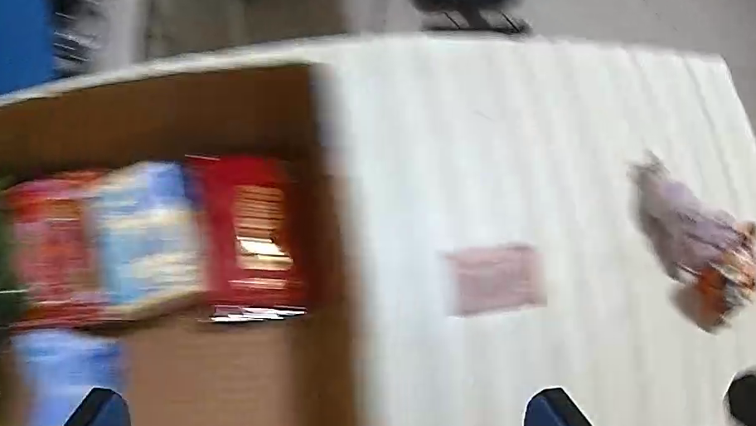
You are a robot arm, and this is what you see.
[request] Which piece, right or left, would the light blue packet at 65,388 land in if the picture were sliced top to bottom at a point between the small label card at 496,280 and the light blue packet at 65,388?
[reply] left
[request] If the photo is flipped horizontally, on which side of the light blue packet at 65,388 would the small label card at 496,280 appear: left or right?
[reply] left
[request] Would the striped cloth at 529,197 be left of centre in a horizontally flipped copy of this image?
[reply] yes
